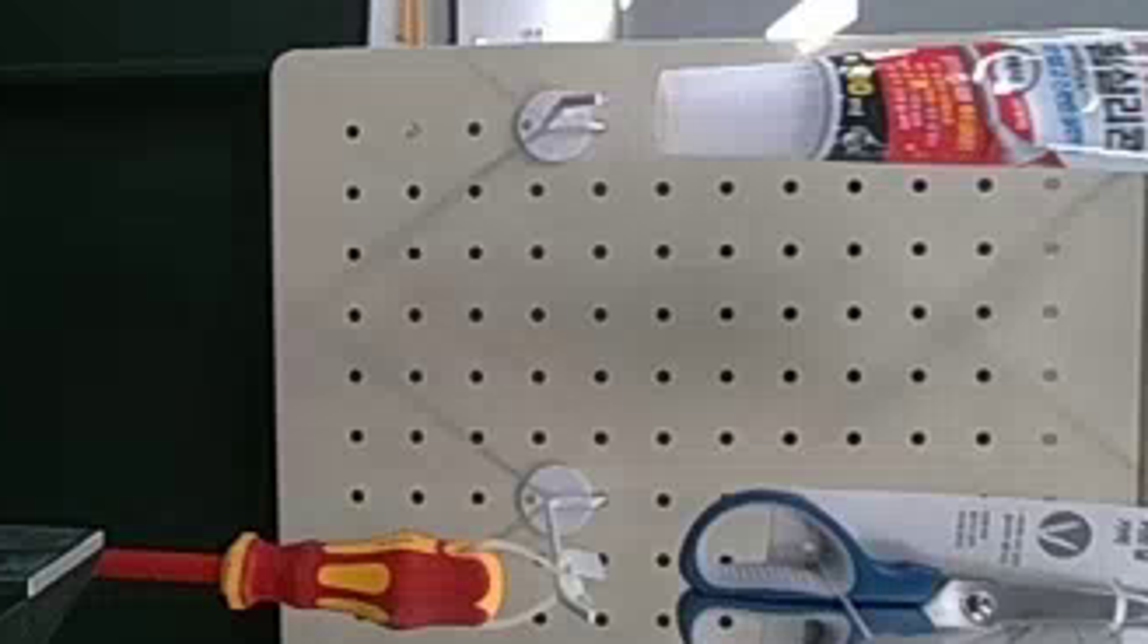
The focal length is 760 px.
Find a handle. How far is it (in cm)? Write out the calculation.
Location: (411, 582)
Edges: (222, 581), (502, 581)
Size in pixels = 502 - 222 = 280 px
True size ≈ 10.0 cm
Depth = focal length × true size / size in pixels = 760 × 10.0 / 280 = 27.1 cm
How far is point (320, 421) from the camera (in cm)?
36.8
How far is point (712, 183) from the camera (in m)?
0.35
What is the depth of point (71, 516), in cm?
39.6
